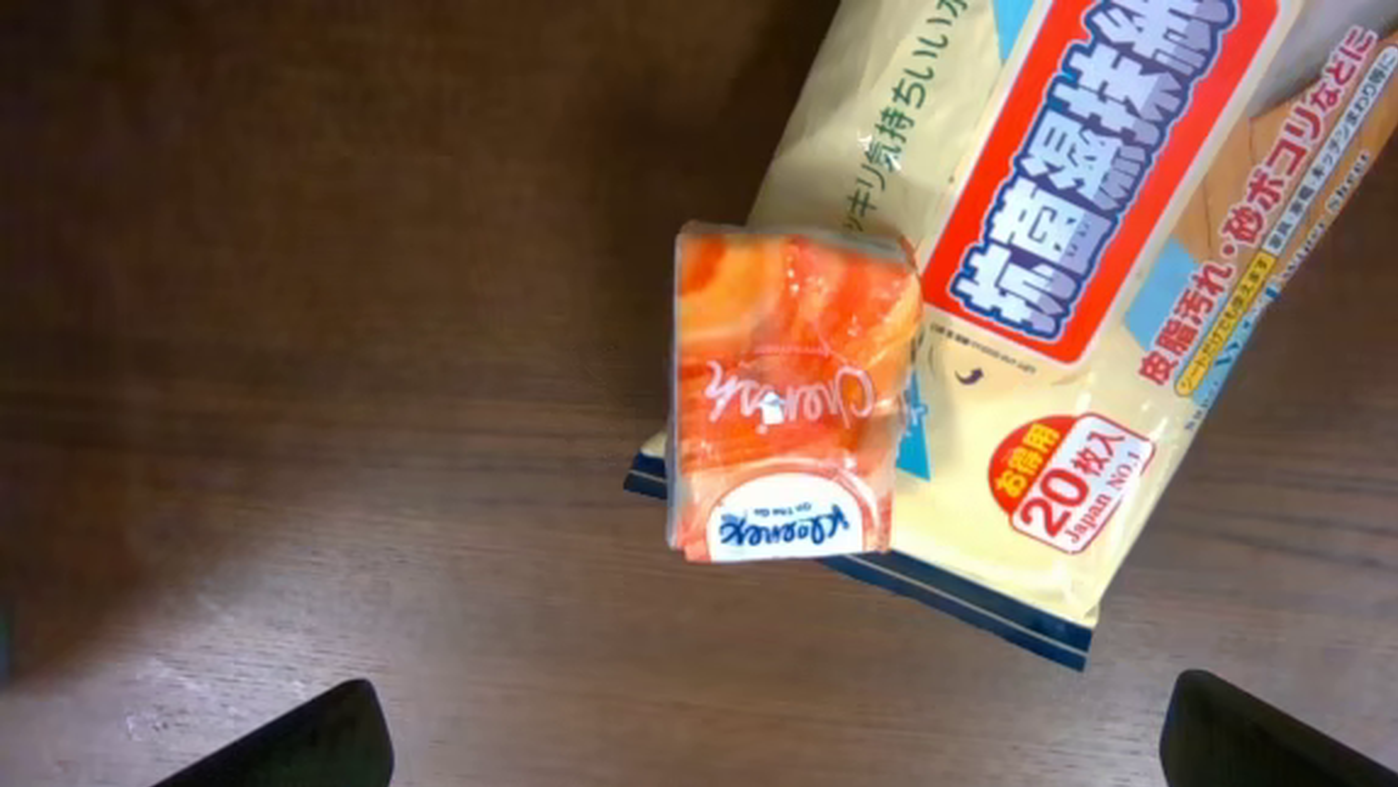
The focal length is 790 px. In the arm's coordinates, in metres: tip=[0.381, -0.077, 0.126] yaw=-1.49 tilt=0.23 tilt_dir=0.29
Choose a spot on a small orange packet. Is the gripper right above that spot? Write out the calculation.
Small orange packet: pixel (792, 388)
Going straight down, the gripper lands at: (795, 504)
Offset right in the image ~ -0.001 m
Offset up in the image ~ 0.026 m
Image right, in the arm's axes = (cos(yaw), sin(yaw)) = (cos(-1.49), sin(-1.49)) = (0.081, -0.997)
Image up, in the arm's axes = (-sin(yaw), cos(yaw)) = (0.997, 0.081)
Move = offset right * image right + offset up * image up = -0.001 * (0.081, -0.997) + 0.026 * (0.997, 0.081) = (0.026, 0.003) m
New position = tip + move = (0.381, -0.077) + (0.026, 0.003) = (0.407, -0.074) m
Length of the move = sqrt(0.026**2 + 0.003**2) = 0.026 m
Lined up (within 0.02 m)? 0.026 >= 0.02, so no
